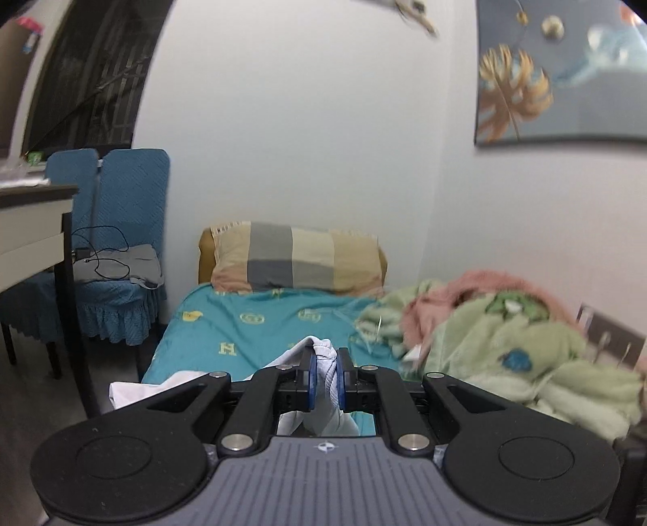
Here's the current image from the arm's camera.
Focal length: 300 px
> Tell me if pixel (216, 163) is farther away than pixel (299, 329). (Y/N)
Y
> Tell me if pixel (522, 230) is farther away than pixel (100, 222). (Y/N)
N
> Tell me if pixel (501, 215) is farther away than pixel (319, 162). (Y/N)
N
> Compute the depth of pixel (232, 40) in camera coordinates.
Roughly 1053 millimetres from the viewpoint.
> Could you tell me how far apart pixel (232, 40) and pixel (501, 215) really are?
Around 1453 millimetres, point to point.
